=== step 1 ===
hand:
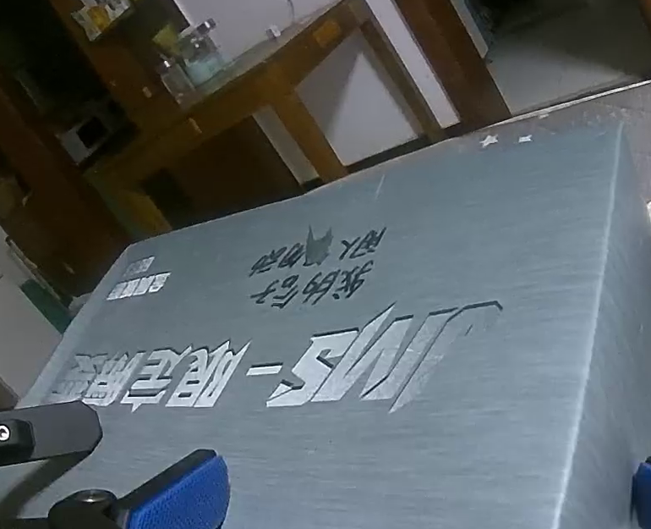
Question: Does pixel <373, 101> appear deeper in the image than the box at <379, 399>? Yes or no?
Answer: yes

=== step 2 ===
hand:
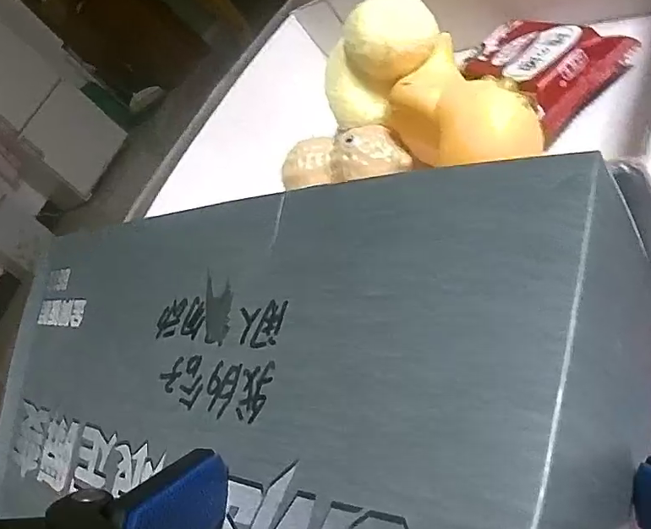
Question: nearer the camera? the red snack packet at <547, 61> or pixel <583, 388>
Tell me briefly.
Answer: I'd say pixel <583, 388>.

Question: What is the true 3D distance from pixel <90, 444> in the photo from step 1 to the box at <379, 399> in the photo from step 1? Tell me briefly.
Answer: Approximately 0.4 ft.

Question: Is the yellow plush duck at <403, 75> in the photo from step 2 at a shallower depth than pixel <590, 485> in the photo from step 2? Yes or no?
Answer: no

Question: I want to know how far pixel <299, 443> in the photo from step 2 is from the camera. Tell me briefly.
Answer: 0.4 ft from the camera.

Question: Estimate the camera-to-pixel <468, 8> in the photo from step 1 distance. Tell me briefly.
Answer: It's 10.2 ft away.

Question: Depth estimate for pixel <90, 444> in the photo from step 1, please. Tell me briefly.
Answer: It's 0.7 ft away.

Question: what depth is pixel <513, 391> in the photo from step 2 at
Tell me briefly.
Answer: Somewhere near 0.4 ft.

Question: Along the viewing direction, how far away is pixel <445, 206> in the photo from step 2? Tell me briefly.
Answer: 0.4 ft.

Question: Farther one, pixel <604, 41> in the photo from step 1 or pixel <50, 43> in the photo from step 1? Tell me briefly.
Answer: My answer is pixel <50, 43> in the photo from step 1.

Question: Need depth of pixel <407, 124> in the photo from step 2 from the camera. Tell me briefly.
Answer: 0.9 ft or so.

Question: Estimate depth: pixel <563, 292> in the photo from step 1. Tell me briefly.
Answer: Pixel <563, 292> in the photo from step 1 sits about 0.4 ft away.

